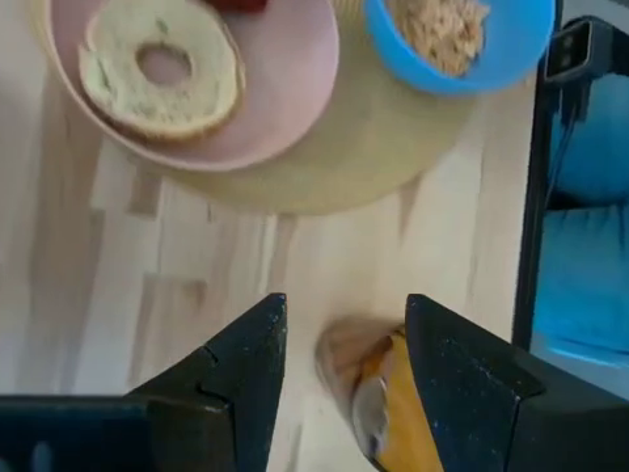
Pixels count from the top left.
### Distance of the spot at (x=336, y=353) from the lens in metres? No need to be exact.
0.33

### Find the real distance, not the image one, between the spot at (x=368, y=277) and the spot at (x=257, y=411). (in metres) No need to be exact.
0.30

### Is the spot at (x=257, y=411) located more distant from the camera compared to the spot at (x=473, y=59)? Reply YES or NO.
NO

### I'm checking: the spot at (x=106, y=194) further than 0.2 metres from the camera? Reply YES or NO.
YES

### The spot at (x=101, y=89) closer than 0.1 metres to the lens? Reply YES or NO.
NO

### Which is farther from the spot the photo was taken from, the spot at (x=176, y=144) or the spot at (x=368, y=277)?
spot at (x=368, y=277)

